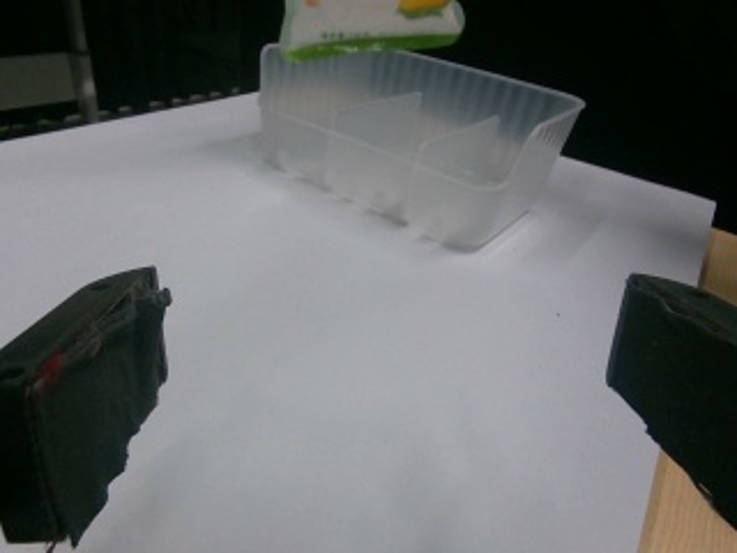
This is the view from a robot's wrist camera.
Q1. which one closer to camera, the spot at column 622, row 229 or the spot at column 560, row 367?
A1. The spot at column 560, row 367.

Q2. how far past the spot at column 639, row 335 is the spot at column 233, row 514, depth-wise
A2. ~8.7 cm.

Q3. Is the tray located at column 429, row 144 nearer to the point the photo was taken from than the spot at column 427, row 450? Write 1 for yes and 0 for no.
A3. 0

